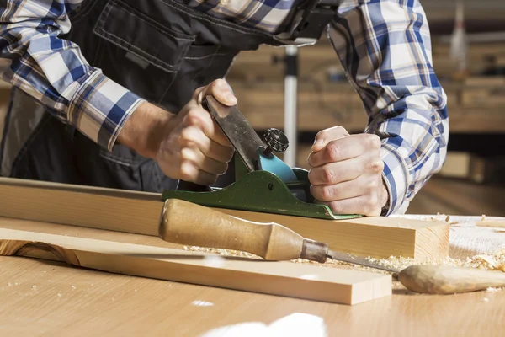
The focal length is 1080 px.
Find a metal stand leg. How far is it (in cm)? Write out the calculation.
Location: (291, 104)
Opposite edges: (291, 45), (291, 167)
Size in pixels = 167 - 45 = 122 px
Real size ≈ 29.1 cm
Depth = focal length * real size / size in pixels = 1080 * 29.1 / 122 = 257.6 cm
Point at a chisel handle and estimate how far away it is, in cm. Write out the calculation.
Location: (232, 232)
Opposite edges: (162, 217), (325, 254)
Size in pixels = sqrt((325 - 162)^2 + (254 - 217)^2) = 167 px
Real size ≈ 15.7 cm
Depth = focal length * real size / size in pixels = 1080 * 15.7 / 167 = 101.5 cm
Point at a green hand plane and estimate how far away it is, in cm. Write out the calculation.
Location: (256, 173)
Opposite edges: (204, 106), (360, 216)
Size in pixels = sqrt((360 - 204)^2 + (216 - 106)^2) = 191 px
Real size ≈ 20.9 cm
Depth = focal length * real size / size in pixels = 1080 * 20.9 / 191 = 118.2 cm
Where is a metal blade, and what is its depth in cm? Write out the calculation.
Location: (236, 131)
Opposite edges: (209, 95), (257, 168)
Size in pixels = sqrt((257 - 209)^2 + (168 - 95)^2) = 87 px
Real size ≈ 9.5 cm
Depth = focal length * real size / size in pixels = 1080 * 9.5 / 87 = 117.9 cm
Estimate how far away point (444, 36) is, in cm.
336.6
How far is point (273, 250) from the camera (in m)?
1.01
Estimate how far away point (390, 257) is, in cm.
110.7
